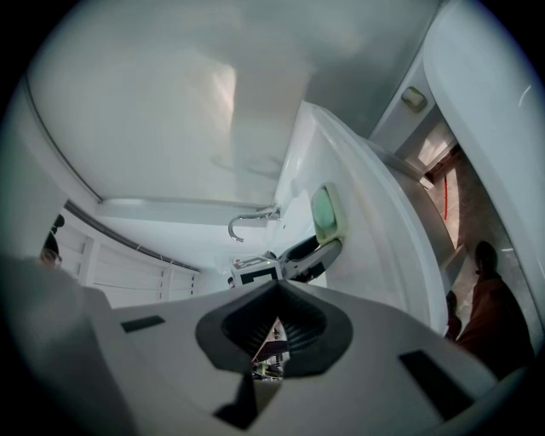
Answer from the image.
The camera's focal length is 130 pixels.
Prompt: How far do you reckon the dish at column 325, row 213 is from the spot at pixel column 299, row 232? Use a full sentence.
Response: From the dish at column 325, row 213 to the spot at pixel column 299, row 232 it is 451 mm.

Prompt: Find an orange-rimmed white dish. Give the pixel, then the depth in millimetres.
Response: I don't see the orange-rimmed white dish anywhere in the frame.

